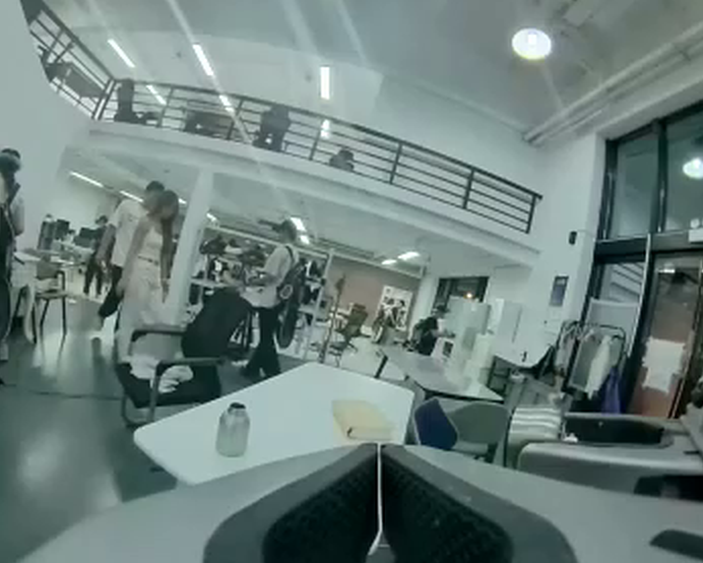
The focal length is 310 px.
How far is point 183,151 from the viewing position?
13.446 ft

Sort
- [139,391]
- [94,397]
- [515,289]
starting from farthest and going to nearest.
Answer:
[515,289], [94,397], [139,391]

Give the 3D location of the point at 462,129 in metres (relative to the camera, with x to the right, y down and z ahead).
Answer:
(1.796, -2.552, 4.621)

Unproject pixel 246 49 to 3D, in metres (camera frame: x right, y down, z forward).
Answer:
(-1.692, -3.678, 4.155)

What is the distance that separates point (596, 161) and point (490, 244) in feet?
6.854

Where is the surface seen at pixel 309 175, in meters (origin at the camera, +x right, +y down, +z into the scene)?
(-0.608, -1.530, 4.321)

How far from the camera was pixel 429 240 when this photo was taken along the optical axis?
4.783 m

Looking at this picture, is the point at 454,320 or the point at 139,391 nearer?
the point at 139,391

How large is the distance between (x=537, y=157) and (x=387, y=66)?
3.026 meters

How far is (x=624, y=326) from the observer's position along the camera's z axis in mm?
2852

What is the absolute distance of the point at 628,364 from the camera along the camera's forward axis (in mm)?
2642

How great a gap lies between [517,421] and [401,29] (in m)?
4.874

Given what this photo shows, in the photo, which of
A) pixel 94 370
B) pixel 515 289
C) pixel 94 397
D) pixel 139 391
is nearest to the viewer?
pixel 139 391

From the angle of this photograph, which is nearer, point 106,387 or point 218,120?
point 106,387

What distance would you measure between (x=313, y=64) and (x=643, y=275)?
5.555 meters

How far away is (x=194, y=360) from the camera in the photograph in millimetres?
1471

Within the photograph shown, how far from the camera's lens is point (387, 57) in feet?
13.282

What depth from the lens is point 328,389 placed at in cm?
134.7

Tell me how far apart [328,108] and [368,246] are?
2358 mm

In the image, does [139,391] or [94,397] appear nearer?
[139,391]

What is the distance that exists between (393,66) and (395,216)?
7.818 feet

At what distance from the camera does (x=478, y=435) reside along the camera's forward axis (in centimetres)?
159.4

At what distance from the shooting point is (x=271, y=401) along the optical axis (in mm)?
1055
